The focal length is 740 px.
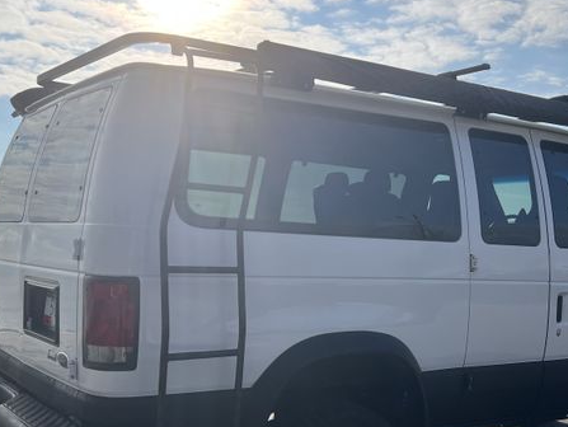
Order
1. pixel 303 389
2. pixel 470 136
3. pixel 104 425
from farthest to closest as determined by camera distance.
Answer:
pixel 470 136 > pixel 303 389 > pixel 104 425

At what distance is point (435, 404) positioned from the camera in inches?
149

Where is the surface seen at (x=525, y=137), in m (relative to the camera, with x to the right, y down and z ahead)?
(1.46, -0.46, 4.42)

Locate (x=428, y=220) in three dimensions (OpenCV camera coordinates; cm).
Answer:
(76, 4, 382)

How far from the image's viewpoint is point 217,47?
3.23 metres

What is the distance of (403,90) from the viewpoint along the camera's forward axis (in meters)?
3.77

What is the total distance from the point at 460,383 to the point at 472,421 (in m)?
0.29

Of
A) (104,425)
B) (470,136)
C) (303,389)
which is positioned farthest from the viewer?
(470,136)

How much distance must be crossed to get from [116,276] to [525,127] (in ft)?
8.91

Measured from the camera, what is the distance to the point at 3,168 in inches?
177

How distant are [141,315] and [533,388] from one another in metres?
2.49

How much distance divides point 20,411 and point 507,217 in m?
2.73

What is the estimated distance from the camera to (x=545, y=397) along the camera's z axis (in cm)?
428

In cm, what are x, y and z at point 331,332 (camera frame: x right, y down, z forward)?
(22, 55, 336)

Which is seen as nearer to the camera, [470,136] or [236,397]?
[236,397]

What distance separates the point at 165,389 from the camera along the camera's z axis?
2948 mm

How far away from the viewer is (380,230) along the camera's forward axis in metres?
3.63

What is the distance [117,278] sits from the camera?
9.55ft

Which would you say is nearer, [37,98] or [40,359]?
[40,359]

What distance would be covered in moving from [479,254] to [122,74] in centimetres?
205

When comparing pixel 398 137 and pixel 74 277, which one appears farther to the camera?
pixel 398 137

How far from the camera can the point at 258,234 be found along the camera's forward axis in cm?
323

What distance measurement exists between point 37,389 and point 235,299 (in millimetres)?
1088
